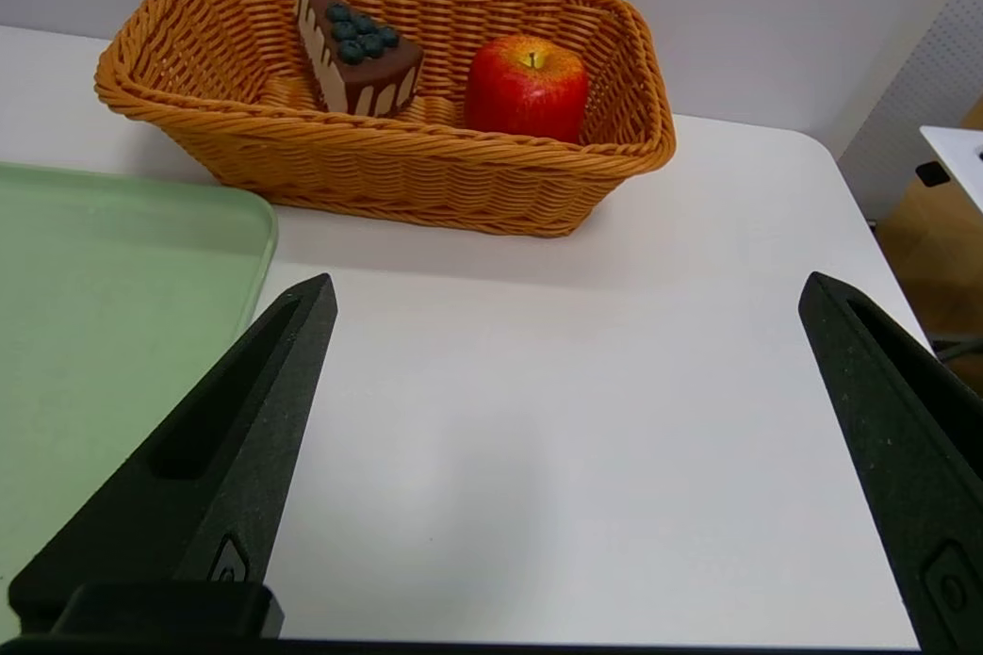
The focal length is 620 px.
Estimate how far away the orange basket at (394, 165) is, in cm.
31.7
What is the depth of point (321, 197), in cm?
36.5
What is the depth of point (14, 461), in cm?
25.5
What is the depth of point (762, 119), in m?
0.520
